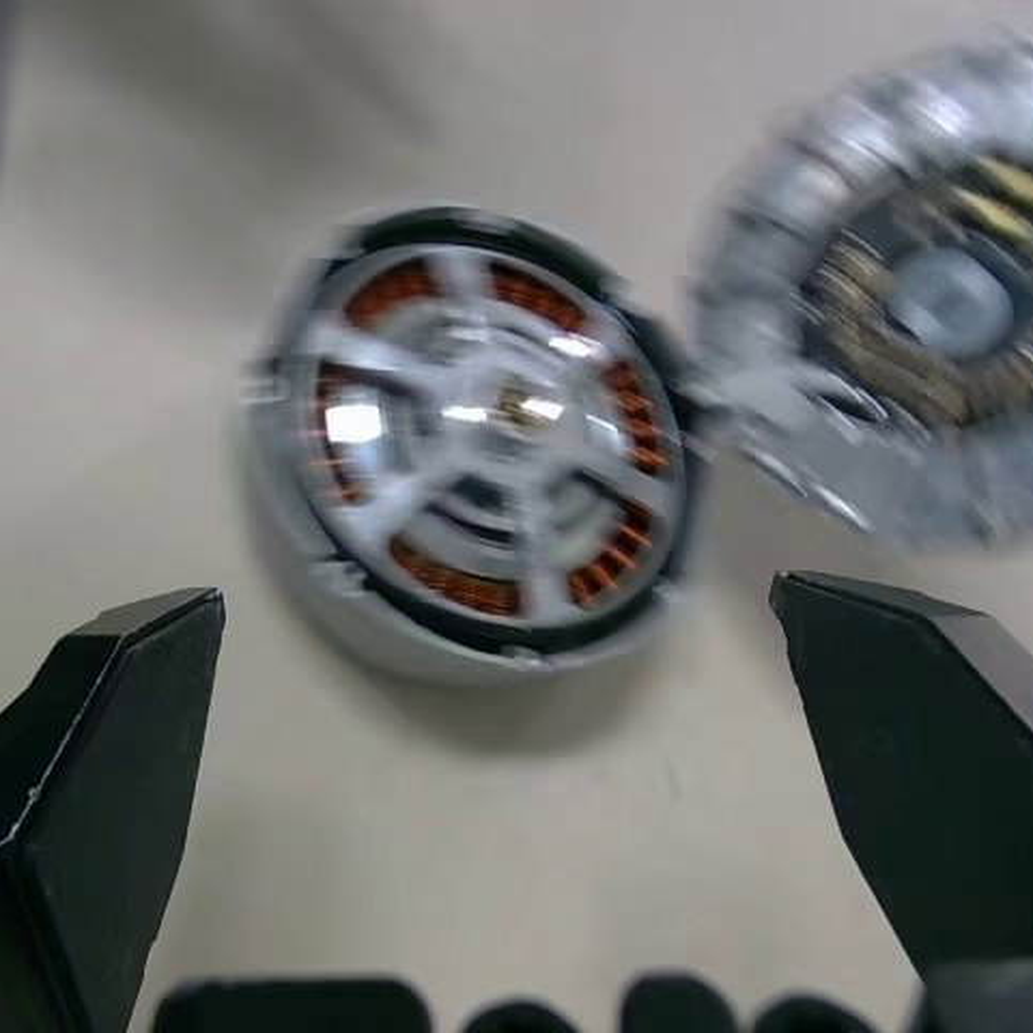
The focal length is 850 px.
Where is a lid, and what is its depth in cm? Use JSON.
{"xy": [896, 321], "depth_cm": 15.4}
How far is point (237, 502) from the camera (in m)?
0.165
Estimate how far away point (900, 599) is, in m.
0.086
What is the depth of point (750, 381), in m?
0.163
